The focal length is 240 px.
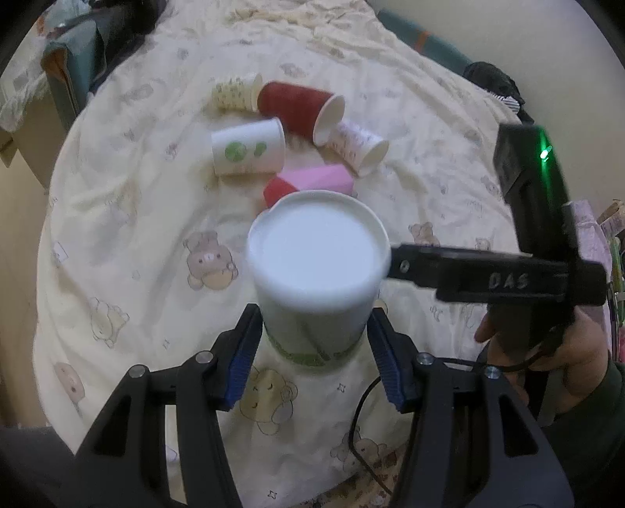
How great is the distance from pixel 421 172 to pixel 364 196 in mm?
142

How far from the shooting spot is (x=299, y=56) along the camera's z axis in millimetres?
468

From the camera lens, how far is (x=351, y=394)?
0.20 meters

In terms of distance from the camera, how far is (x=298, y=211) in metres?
0.09

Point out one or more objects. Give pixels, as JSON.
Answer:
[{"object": "green leaf band", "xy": [303, 358]}]

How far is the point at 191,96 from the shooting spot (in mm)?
316

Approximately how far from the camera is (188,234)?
231 mm

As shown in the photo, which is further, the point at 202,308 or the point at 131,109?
the point at 131,109

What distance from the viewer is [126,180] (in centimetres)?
22.0

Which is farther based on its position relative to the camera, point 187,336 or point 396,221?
point 396,221

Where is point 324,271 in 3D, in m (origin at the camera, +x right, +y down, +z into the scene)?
(0.003, 0.007, 0.078)

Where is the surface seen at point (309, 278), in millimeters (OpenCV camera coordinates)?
(-1, 9, 76)

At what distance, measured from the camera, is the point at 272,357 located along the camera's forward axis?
7.57 inches

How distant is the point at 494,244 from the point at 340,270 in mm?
424

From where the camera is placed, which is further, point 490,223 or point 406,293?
point 490,223

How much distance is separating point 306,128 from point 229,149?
0.12 m

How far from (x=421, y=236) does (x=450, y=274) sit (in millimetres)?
250

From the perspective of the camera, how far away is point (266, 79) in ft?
1.25
